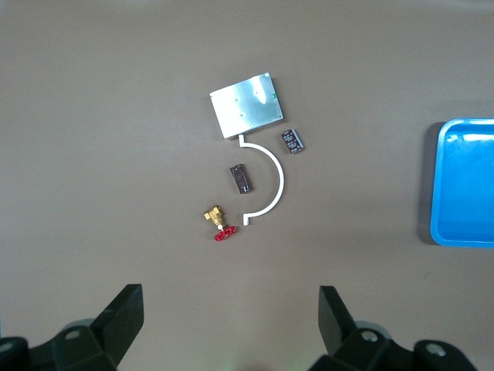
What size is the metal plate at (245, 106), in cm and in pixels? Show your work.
True size ~ 12.9 cm
Edge pixels: (217, 116), (276, 95)
Size in the image = sqrt((276 - 217)**2 + (116 - 95)**2) = 63 px
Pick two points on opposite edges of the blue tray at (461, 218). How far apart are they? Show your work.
True size ~ 26.2 cm
Edge pixels: (462, 118), (462, 246)
Size in the image = 246 - 118 = 128 px
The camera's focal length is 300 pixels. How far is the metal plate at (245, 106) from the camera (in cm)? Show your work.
Distance = focal length * true size / size in the image = 300 * 12.9 / 63 = 61.4 cm
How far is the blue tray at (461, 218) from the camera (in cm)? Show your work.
Distance = focal length * true size / size in the image = 300 * 26.2 / 128 = 61.4 cm
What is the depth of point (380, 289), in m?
0.68
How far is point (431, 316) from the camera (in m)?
0.67
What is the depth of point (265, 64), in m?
0.64
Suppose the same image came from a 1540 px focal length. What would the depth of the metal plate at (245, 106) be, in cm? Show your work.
Distance = focal length * true size / size in the image = 1540 * 12.9 / 63 = 315.3 cm
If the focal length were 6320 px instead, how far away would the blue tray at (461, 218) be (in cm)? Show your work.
Distance = focal length * true size / size in the image = 6320 * 26.2 / 128 = 1293.6 cm
